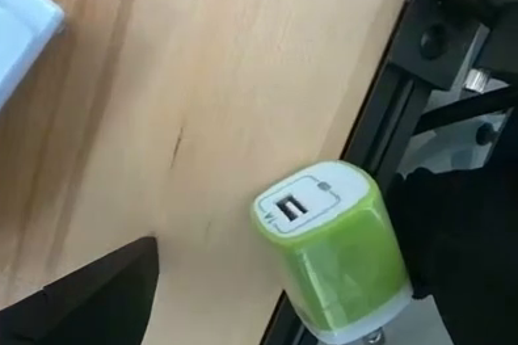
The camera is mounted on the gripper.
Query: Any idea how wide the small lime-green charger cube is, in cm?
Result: Approx. 2.7 cm
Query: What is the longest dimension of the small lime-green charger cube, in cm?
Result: Approx. 4.2 cm
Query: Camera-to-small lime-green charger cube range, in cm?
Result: Approx. 9.2 cm
